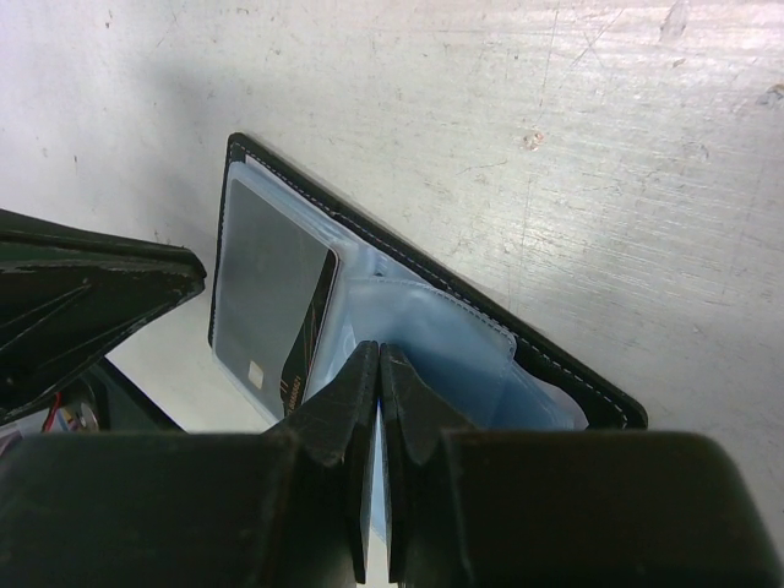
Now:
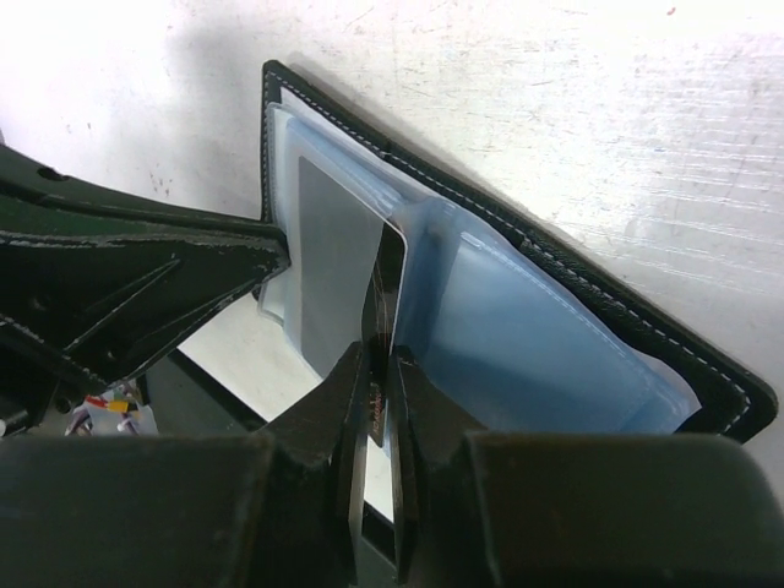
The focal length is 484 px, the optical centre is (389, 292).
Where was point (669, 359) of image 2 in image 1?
moved
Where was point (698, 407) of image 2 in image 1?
moved
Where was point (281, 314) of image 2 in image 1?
hidden
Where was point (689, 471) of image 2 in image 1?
on the gripper
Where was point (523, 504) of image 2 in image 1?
on the gripper
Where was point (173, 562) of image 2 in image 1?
on the gripper
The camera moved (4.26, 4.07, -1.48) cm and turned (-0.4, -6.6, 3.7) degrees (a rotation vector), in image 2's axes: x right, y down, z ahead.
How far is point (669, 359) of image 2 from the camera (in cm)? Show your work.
Match in image 1: it moved, so can't triangulate
Estimated depth ≈ 9.5 cm
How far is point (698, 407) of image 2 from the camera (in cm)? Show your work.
Match in image 1: it moved, so can't triangulate
Estimated depth ≈ 9.3 cm
